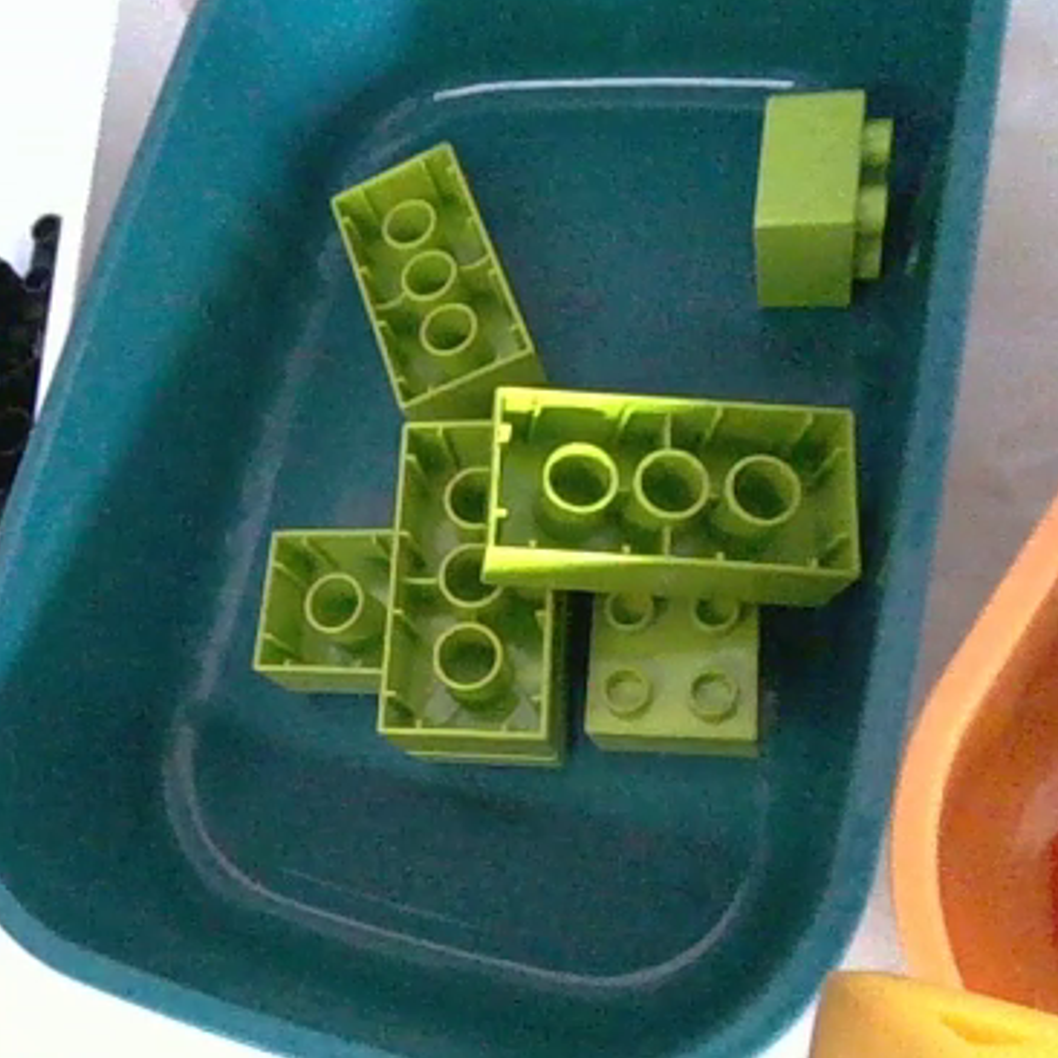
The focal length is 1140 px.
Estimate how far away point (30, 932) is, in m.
0.193
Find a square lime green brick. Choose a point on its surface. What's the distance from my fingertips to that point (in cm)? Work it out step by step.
Where the fingertips would meet: at (395, 1031), depth ≈ 9.3 cm
Square lime green brick: at (672, 663), depth ≈ 21.5 cm
Ahead = object depth − fingertip depth = 21.5 − 9.3 = 12.2 cm
Right of the fingertips ≈ 5.3 cm
Down from the fingertips ≈ -2.4 cm
Distance = √(ahead² + right² + down²) = √(12.2² + 5.3² + (-2.4)²) = 13.5 cm
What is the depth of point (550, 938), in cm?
22.6
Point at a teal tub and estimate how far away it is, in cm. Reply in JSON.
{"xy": [513, 943], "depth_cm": 22.8}
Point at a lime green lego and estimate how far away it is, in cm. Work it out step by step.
Position in the image: (455, 342)
Edge pixels: (371, 318), (502, 266)
Size in pixels = √((502 − 371)² + (318 − 266)²) = 141 px
Real size ≈ 3.3 cm
Distance from the camera = focal length × real size ÷ size in pixels = 1140 × 3.3 ÷ 141 = 26.7 cm
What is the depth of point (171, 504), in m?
0.260
